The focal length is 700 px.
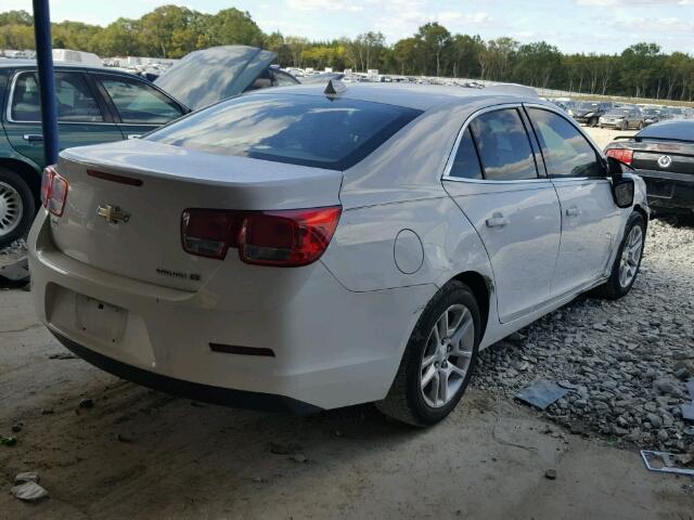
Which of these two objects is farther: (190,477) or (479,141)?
(479,141)

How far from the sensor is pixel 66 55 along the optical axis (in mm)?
15445

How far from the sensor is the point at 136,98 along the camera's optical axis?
24.7ft

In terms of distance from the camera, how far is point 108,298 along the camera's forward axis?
2836 mm

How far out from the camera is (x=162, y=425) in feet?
11.3

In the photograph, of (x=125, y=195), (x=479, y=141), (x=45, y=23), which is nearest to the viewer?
(x=125, y=195)

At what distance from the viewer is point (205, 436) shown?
337 centimetres

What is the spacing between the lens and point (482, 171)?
145 inches

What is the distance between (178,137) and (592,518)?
2.64m

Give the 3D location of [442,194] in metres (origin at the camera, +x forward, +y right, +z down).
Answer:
(3.31, 0.45, -0.31)

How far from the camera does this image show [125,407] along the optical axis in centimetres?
361

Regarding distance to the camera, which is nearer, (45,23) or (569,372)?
(569,372)

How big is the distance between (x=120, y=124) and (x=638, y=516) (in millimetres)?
6154

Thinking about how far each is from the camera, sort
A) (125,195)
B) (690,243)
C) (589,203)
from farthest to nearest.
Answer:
(690,243)
(589,203)
(125,195)

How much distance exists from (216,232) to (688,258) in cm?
645

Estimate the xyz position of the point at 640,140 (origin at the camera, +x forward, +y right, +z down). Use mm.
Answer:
(9430, 3934, -1607)

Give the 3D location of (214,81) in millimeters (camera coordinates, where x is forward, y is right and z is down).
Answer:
(9953, -1881, -2525)

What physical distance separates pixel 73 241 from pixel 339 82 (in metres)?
1.74

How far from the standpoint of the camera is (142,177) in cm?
277

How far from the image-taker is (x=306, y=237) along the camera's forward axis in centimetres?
262

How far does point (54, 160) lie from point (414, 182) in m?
4.06

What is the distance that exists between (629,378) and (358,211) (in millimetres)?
2356

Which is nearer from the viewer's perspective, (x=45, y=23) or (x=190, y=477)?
(x=190, y=477)
